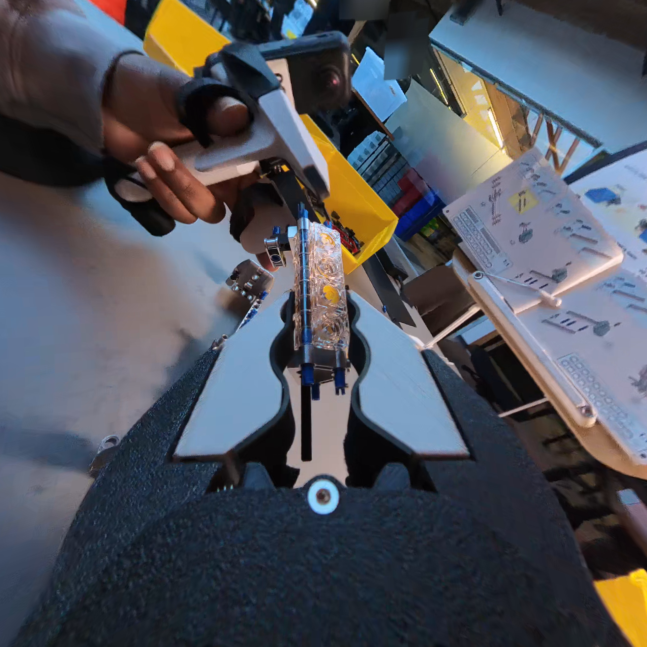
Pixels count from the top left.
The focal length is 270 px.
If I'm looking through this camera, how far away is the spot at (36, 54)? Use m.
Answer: Seen from the camera, the spot at (36, 54) lies at a depth of 0.162 meters.
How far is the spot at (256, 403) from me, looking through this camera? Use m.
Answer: Relative to the camera, the spot at (256, 403) sits at a depth of 0.075 meters.
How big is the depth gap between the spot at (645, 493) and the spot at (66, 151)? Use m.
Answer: The spot at (645, 493) is more remote from the camera than the spot at (66, 151) by 1.375 meters.
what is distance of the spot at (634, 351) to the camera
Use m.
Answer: The camera sees the spot at (634, 351) at a depth of 0.291 meters.
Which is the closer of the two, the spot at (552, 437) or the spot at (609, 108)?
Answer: Weighing the spot at (552, 437) against the spot at (609, 108) for camera distance, the nearer is the spot at (609, 108).
